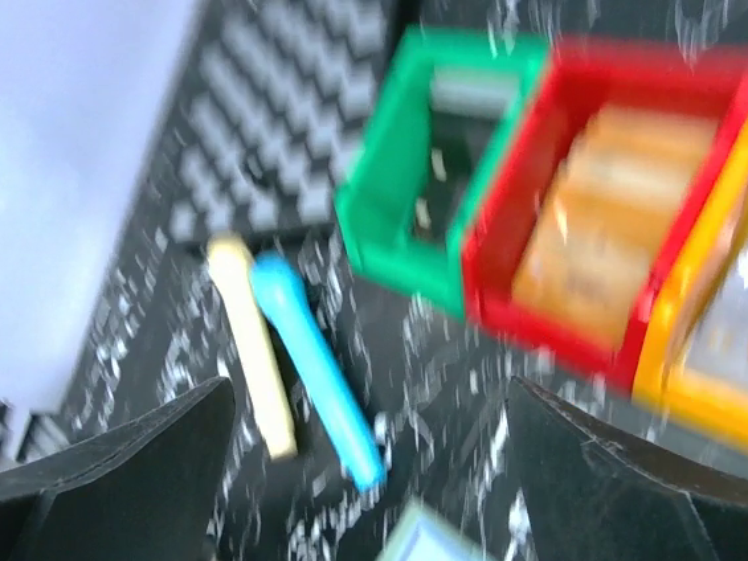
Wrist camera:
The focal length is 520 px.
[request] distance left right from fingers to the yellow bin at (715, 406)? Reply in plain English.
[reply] The horizontal offset in the image from the tool tip to the yellow bin at (715, 406) is 0.183 m right.
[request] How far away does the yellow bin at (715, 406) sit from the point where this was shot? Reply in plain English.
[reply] Seen from the camera, the yellow bin at (715, 406) lies at a depth of 0.273 m.
